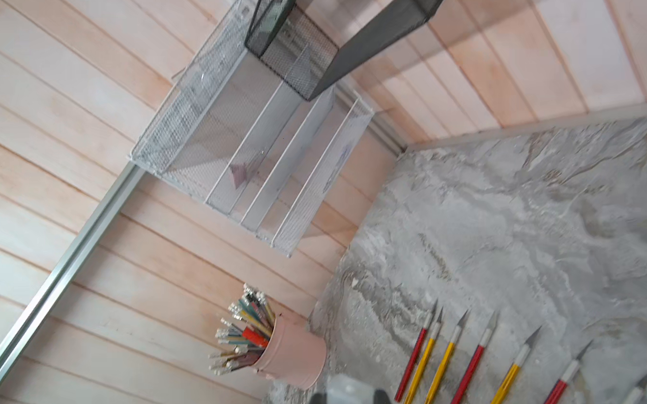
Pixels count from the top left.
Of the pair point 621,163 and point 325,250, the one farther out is point 325,250.
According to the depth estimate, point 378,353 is 478 millimetres from the camera.
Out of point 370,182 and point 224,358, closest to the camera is point 224,358.
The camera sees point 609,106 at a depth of 394 millimetres.
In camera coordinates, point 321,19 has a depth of 637 millimetres.
